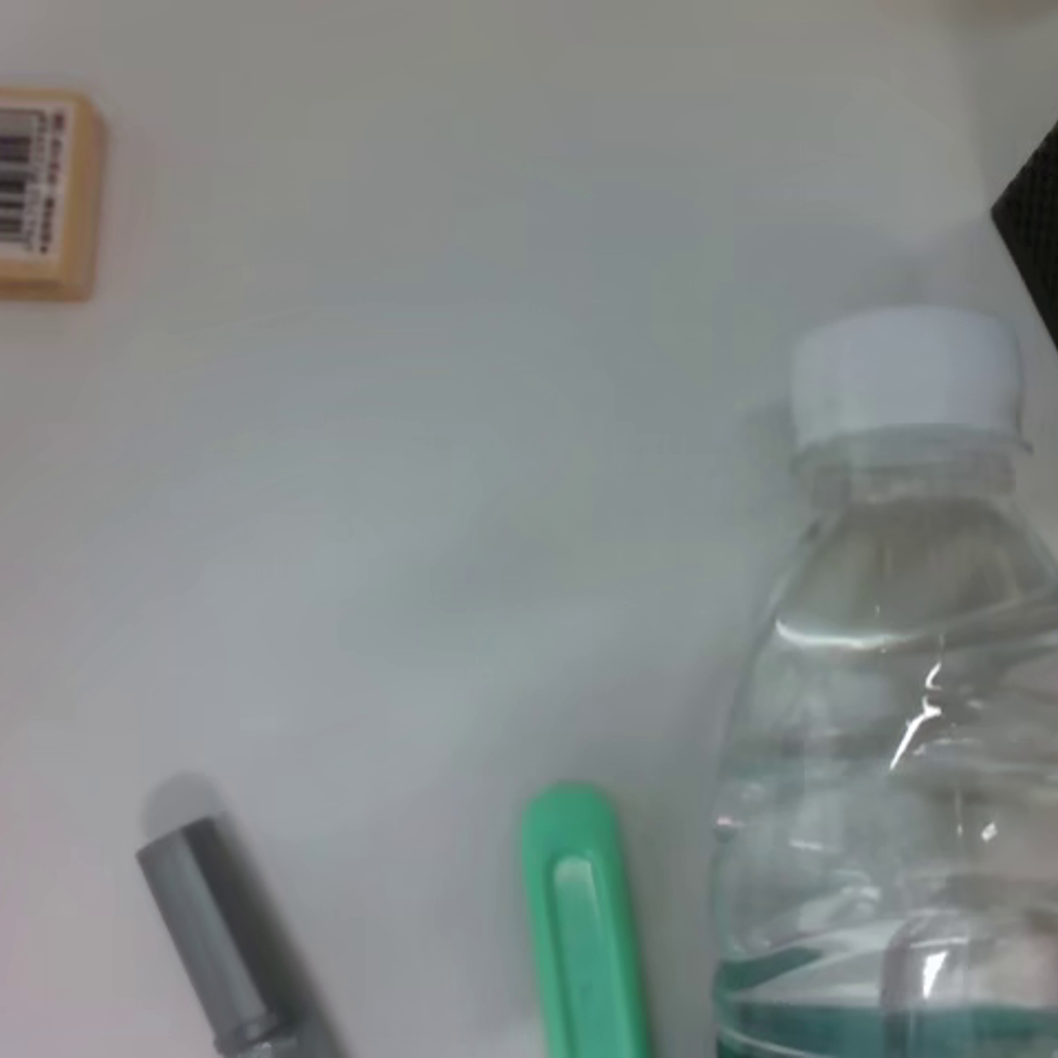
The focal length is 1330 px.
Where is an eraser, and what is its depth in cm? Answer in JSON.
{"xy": [20, 186], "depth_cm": 21.4}
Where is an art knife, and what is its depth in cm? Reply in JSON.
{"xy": [589, 929], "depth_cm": 20.1}
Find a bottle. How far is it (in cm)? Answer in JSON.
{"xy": [944, 730], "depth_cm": 18.5}
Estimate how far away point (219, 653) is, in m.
0.21
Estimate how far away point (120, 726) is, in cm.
21.0
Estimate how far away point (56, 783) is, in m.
0.21
